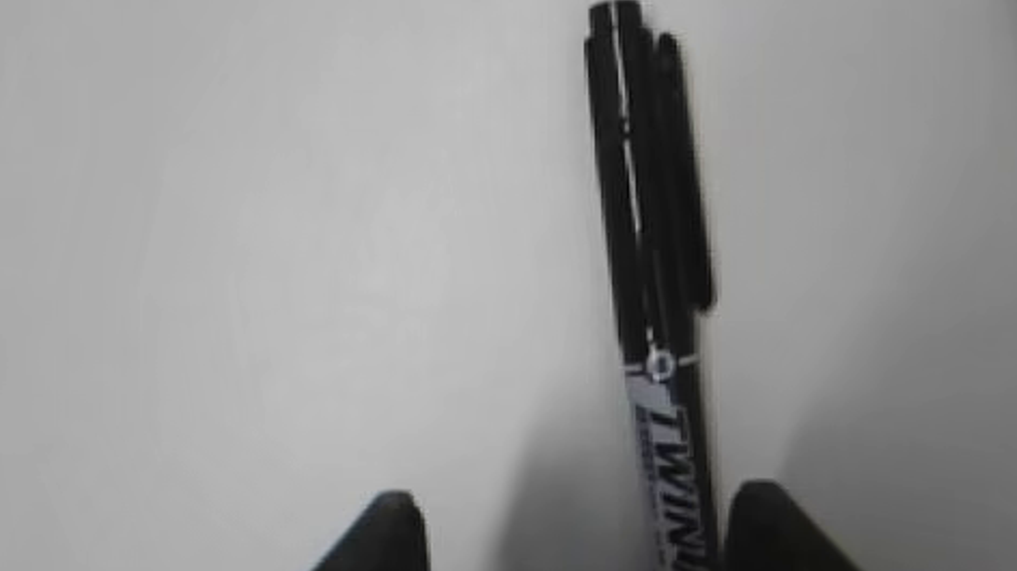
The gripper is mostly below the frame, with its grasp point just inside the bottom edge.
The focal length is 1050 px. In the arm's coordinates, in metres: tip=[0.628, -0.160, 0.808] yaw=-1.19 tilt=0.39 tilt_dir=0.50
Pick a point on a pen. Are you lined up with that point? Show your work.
Pen: at (643, 138)
Going straight down, the gripper lands at: (584, 514)
Offset right in the picture ~ 0.008 m
Offset up in the picture ~ 0.053 m
Picture right, in the arm's axes = (cos(yaw), sin(yaw)) = (cos(-1.19), sin(-1.19)) = (0.372, -0.928)
Picture up, in the arm's axes = (-sin(yaw), cos(yaw)) = (0.928, 0.372)
Move = offset right * picture right + offset up * picture up = 0.008 * (0.372, -0.928) + 0.053 * (0.928, 0.372) = (0.052, 0.012) m
Target = tip + move = (0.628, -0.160) + (0.052, 0.012) = (0.680, -0.148) m
Length of the move = sqrt(0.052**2 + 0.012**2) = 0.053 m
Lined up (within 0.02 m)? 0.053 >= 0.02, so no
